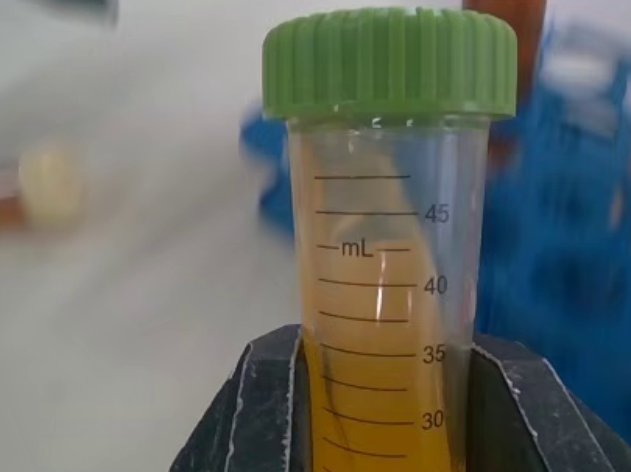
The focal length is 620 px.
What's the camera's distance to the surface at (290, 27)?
About 3.0 inches
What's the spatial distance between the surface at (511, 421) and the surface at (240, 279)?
About 7.7 inches
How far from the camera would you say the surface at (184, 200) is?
About 11.6 inches
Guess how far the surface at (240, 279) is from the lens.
About 10.2 inches
